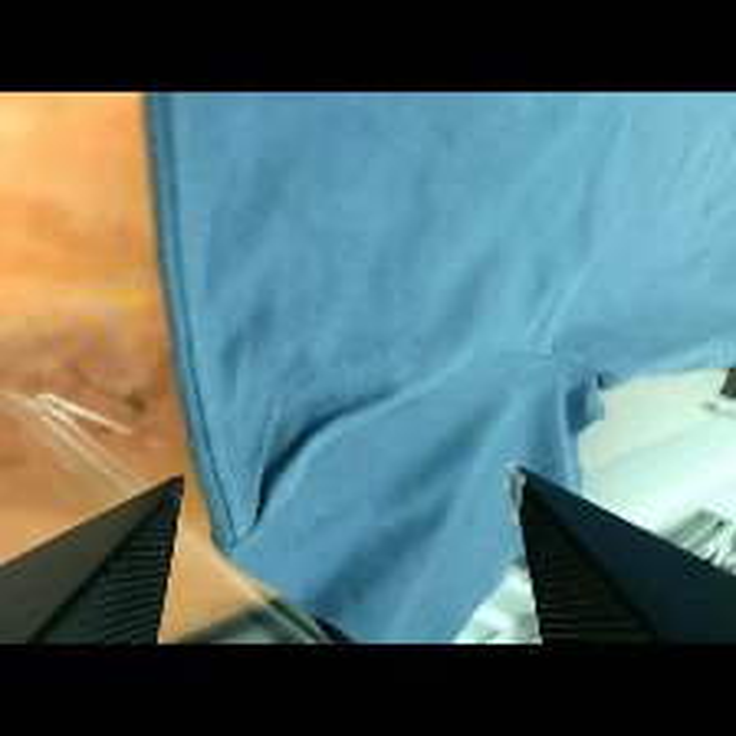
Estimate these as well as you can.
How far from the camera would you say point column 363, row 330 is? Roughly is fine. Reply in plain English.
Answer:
Point column 363, row 330 lies at roughly 29 cm from the camera.
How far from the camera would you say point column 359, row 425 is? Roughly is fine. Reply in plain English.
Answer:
Point column 359, row 425 lies at roughly 31 cm from the camera.
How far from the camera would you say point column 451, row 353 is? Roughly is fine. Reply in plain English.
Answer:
Point column 451, row 353 lies at roughly 34 cm from the camera.
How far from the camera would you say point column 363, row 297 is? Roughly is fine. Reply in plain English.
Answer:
Point column 363, row 297 lies at roughly 28 cm from the camera.
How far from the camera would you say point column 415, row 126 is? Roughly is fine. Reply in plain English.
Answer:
Point column 415, row 126 lies at roughly 26 cm from the camera.
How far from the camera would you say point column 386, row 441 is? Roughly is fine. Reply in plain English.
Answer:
Point column 386, row 441 lies at roughly 34 cm from the camera.
